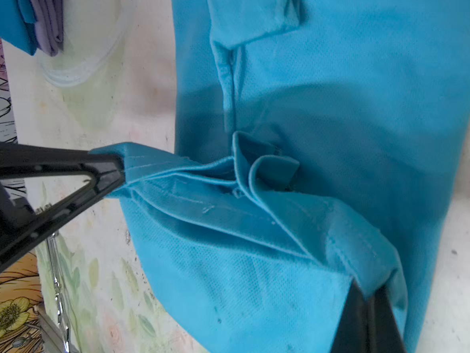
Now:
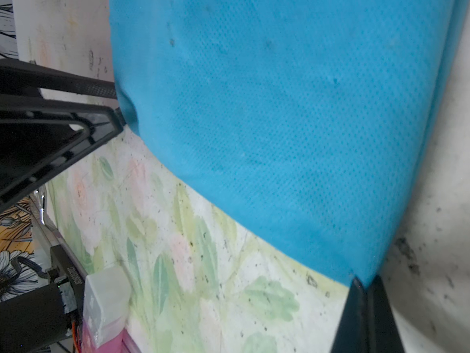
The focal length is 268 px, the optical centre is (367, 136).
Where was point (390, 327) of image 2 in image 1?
on the gripper
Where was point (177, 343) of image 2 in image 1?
out of view
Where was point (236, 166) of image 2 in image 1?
out of view
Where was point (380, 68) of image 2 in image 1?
out of view
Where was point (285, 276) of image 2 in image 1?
out of view
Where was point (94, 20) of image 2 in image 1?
hidden
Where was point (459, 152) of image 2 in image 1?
out of view
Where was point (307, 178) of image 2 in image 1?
out of view
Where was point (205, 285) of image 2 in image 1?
out of view
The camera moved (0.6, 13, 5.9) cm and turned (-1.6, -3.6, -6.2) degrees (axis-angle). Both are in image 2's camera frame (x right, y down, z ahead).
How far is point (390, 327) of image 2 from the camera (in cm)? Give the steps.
Same point in image 1: it moves with the camera, so can't triangulate
Estimated depth ≈ 6.8 cm
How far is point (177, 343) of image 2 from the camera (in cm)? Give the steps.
Same point in image 1: out of view, so can't triangulate
Estimated depth ≈ 20.4 cm
